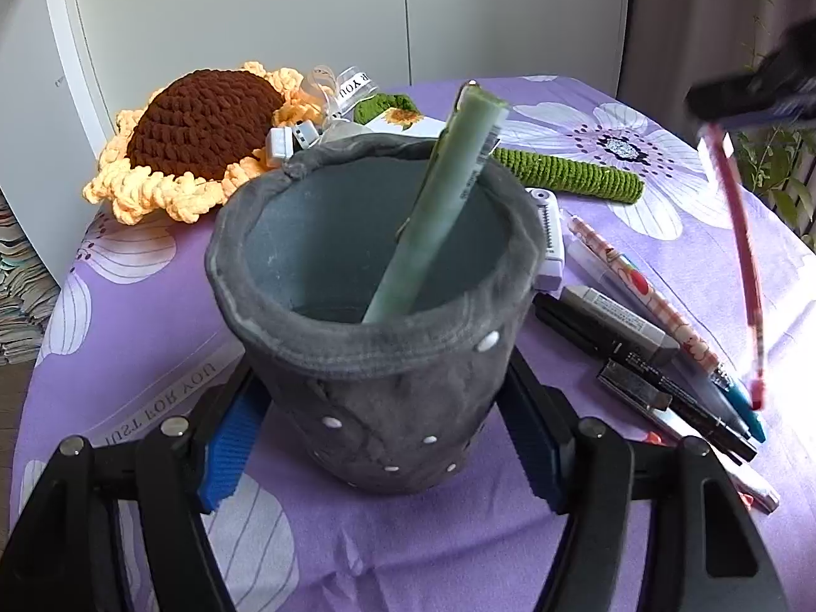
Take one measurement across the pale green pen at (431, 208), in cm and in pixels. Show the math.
Physical span ~ 1.1 cm
Edges: (415, 200), (457, 220)
Span in pixels = sqrt((457 - 415)**2 + (220 - 200)**2) = 47 px
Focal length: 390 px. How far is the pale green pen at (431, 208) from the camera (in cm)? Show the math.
Depth = focal length * physical span / span in pixels = 390 * 1.1 / 47 = 9.1 cm
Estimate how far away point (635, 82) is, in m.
0.73
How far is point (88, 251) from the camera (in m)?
0.23
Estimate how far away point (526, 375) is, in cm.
9.4
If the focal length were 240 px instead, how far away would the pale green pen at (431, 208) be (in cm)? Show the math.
Depth = focal length * physical span / span in pixels = 240 * 1.1 / 47 = 5.6 cm
